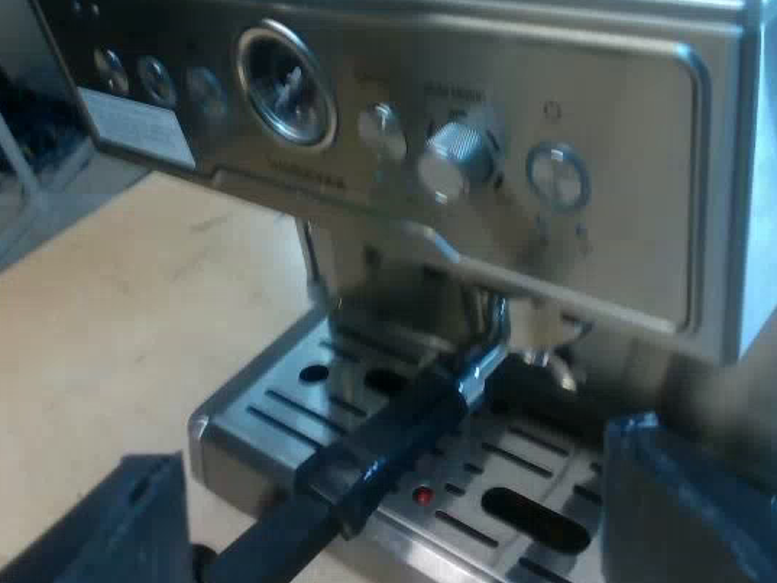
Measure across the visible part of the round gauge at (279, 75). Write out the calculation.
Actual size ≈ 4.4 cm
Endpoints: (254, 28), (319, 149)
Size in the image = √((319 − 254)² + (149 − 28)²) = 137 px
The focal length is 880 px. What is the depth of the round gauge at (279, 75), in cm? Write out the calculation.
Distance from the camera = focal length × actual size ÷ size in the image = 880 × 4.4 ÷ 137 = 28.3 cm
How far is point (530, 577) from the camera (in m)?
0.401
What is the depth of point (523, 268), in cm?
27.1
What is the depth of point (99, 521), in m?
0.094
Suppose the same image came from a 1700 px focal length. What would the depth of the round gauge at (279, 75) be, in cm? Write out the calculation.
Distance from the camera = focal length × actual size ÷ size in the image = 1700 × 4.4 ÷ 137 = 54.6 cm
